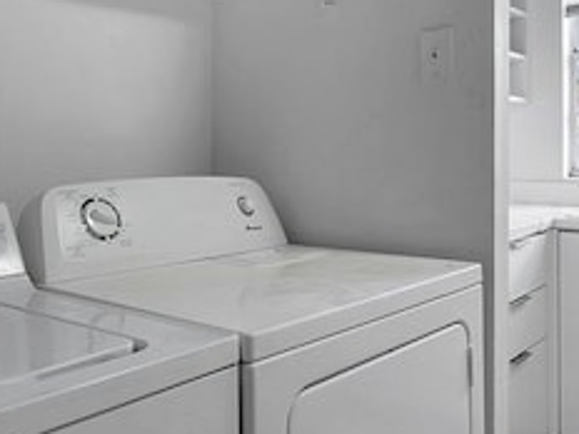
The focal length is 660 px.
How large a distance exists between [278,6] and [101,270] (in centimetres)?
100

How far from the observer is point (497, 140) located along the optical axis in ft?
5.40

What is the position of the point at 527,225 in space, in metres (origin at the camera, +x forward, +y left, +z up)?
(2.65, -0.89, -0.02)

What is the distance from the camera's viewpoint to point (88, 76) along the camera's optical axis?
177cm

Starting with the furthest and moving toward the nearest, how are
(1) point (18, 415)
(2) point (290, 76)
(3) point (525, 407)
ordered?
(3) point (525, 407) > (2) point (290, 76) > (1) point (18, 415)

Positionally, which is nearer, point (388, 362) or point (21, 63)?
point (388, 362)

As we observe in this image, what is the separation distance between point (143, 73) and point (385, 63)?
0.71 metres

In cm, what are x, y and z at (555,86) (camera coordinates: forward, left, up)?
(360, -138, 71)

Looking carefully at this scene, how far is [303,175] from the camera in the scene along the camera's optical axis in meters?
1.94

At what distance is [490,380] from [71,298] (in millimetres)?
1033

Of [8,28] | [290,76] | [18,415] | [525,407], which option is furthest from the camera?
[525,407]

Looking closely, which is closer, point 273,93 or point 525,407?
point 273,93

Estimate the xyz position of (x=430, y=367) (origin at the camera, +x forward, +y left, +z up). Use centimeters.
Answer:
(137, -27, -29)

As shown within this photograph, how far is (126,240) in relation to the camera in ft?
4.80

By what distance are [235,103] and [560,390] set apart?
185 cm

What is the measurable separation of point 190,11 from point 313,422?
56.1 inches

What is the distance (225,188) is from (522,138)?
240cm

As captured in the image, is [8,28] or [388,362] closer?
[388,362]

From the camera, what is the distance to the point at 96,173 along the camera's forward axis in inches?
71.8

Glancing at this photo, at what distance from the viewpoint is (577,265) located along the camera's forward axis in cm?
283

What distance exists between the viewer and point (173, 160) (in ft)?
6.69

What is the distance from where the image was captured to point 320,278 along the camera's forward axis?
4.58ft

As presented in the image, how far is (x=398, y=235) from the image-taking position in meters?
1.79
